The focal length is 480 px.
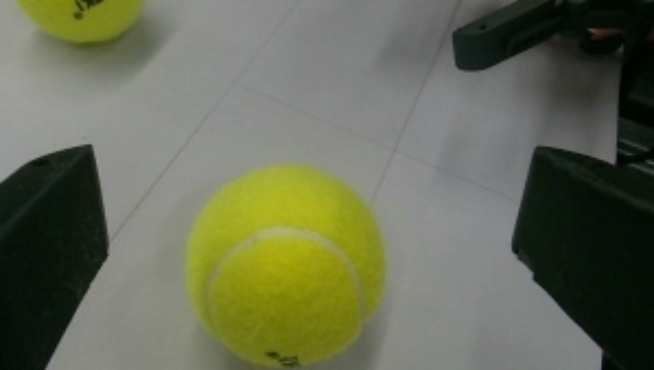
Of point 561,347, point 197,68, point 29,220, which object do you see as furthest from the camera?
point 197,68

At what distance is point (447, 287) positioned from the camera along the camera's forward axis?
0.205 metres

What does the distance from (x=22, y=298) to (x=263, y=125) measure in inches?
7.18

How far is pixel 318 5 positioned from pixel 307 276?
0.748 ft

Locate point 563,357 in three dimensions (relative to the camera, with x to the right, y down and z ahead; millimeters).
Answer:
(94, 70, 196)

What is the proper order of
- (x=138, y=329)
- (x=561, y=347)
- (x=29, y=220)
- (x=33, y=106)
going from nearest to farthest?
(x=29, y=220)
(x=138, y=329)
(x=561, y=347)
(x=33, y=106)

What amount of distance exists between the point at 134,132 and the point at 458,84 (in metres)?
0.183

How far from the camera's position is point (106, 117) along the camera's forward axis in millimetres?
225

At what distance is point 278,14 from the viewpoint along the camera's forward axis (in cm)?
29.9

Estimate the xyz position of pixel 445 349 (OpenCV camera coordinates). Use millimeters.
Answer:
(46, 65, 188)

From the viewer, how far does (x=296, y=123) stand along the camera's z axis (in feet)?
0.806

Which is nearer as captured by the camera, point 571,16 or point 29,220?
point 29,220

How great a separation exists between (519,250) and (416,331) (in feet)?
0.334

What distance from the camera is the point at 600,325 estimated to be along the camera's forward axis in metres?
0.079

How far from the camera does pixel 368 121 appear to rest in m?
0.257

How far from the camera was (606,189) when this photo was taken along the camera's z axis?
0.079 m

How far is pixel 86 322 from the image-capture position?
0.166 meters

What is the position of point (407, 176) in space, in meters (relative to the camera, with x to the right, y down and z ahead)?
(0.039, -0.004, 0.239)

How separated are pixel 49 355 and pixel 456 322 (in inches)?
6.34

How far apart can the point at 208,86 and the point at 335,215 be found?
0.463 feet

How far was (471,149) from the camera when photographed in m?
0.257

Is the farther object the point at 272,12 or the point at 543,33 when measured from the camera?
the point at 272,12

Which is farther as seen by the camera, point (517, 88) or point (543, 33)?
point (517, 88)
